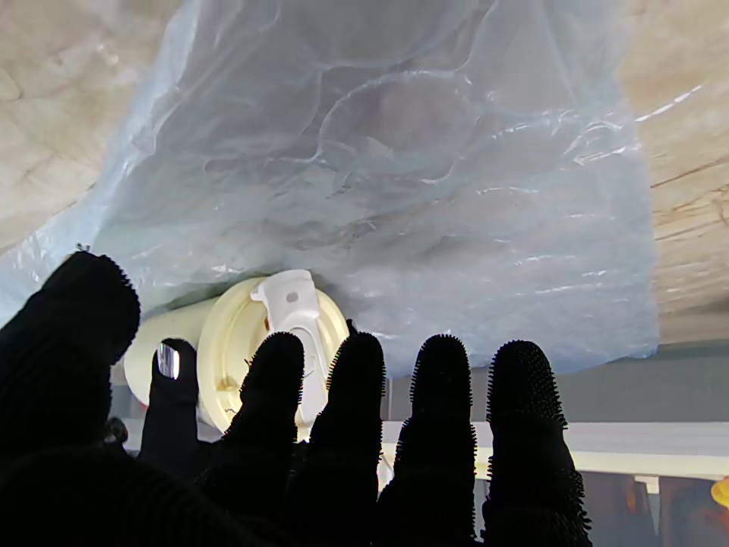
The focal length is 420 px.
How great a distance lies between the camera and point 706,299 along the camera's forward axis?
12.47 inches

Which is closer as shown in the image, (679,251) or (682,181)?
(682,181)

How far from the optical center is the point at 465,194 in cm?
15.8

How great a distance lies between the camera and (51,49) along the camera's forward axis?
0.284ft

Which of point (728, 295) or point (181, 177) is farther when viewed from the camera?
point (728, 295)

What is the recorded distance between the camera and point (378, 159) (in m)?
0.134

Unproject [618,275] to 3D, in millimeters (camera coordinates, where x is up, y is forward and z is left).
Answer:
(-1, 256, -146)

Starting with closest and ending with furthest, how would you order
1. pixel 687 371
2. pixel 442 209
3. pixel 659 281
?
1. pixel 442 209
2. pixel 659 281
3. pixel 687 371

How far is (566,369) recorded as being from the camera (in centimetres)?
52.7

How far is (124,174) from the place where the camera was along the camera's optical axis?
0.132 meters

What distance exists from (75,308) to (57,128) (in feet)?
0.238

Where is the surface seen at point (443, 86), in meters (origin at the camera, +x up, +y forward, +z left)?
(0.046, 0.106, -0.019)

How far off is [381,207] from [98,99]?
0.099 meters

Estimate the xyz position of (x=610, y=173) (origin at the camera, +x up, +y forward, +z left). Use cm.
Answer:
(3.4, 15.0, -8.3)

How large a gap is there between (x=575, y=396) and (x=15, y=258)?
1.849 feet

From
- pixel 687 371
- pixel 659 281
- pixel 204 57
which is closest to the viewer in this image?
pixel 204 57

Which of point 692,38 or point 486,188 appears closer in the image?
point 692,38

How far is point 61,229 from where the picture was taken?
0.547ft

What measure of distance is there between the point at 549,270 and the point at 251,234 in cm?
16.6

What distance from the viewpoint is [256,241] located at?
0.596ft

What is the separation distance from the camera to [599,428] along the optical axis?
0.496 metres

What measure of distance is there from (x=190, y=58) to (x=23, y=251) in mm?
161

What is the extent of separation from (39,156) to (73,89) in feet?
0.126
